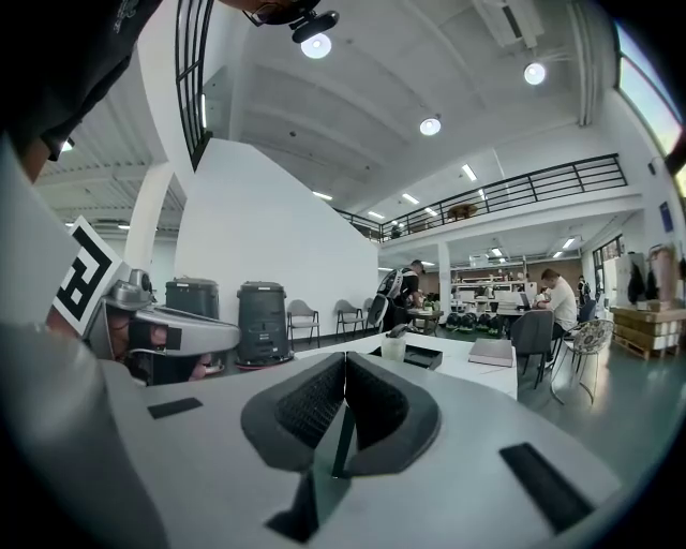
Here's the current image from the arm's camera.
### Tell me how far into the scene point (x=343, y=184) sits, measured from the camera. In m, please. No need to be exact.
6.84 meters.

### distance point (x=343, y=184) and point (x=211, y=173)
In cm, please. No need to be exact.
587 centimeters.

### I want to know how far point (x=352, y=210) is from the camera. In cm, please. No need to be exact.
799 centimeters.

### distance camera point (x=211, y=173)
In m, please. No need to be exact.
1.93 meters.

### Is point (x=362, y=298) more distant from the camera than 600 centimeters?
Nope.

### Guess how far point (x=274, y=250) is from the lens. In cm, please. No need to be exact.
251 centimeters.

